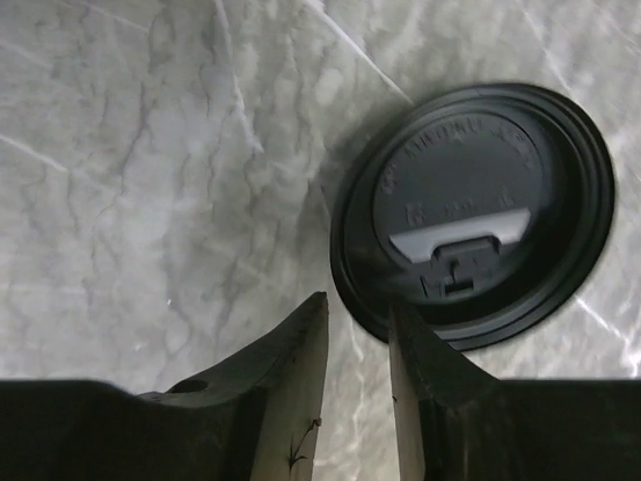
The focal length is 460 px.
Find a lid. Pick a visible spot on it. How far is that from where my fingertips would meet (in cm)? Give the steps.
Where the fingertips would meet: pixel (356, 304), depth ≈ 14.9 cm
Lid: pixel (473, 215), depth ≈ 15.3 cm
Forward = object depth − fingertip depth = 15.3 − 14.9 = 0.4 cm
Right of the fingertips ≈ 3.9 cm
Down from the fingertips ≈ -2.9 cm
Distance = √(forward² + right² + down²) = √(0.4² + 3.9² + (-2.9)²) = 4.9 cm
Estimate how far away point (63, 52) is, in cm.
10.3
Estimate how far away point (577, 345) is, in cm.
23.8
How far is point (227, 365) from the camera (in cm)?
8.8
